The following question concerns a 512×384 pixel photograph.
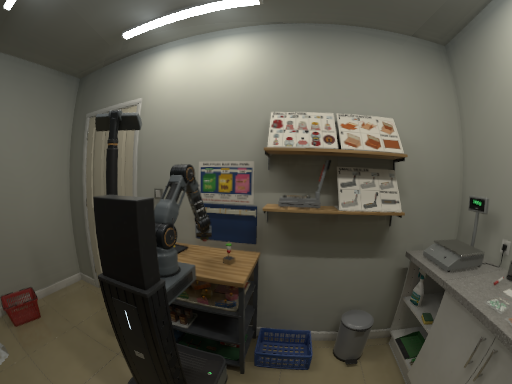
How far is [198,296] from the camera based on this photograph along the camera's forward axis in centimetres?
126.8

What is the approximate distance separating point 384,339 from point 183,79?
280.6 cm

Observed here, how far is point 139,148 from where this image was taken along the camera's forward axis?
1.685 meters

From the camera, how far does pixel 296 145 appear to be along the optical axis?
1.241 m

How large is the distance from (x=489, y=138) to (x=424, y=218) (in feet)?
2.607

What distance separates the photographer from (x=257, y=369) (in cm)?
118.6

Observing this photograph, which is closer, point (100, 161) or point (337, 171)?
point (337, 171)

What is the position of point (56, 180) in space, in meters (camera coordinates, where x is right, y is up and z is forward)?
(-2.310, 0.133, 1.756)

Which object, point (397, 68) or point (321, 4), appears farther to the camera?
point (397, 68)

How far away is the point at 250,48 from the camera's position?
4.710 ft

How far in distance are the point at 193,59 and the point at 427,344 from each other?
259.9cm

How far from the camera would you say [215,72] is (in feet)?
4.934

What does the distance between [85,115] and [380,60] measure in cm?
296.0

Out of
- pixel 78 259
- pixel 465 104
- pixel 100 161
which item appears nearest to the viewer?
pixel 465 104

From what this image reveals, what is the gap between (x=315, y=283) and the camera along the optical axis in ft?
4.825

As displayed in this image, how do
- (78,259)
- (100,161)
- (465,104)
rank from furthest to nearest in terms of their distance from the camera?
(78,259)
(100,161)
(465,104)

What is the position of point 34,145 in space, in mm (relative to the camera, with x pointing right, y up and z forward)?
(-2365, 496, 1406)

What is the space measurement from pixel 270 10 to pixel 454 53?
1576 millimetres

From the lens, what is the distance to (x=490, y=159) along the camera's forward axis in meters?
0.834

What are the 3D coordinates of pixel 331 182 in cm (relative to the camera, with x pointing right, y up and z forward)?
(50.9, 6.4, 140.3)

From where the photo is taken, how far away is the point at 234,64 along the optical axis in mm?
1470

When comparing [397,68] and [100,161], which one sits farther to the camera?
[100,161]

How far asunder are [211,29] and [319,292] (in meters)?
2.294
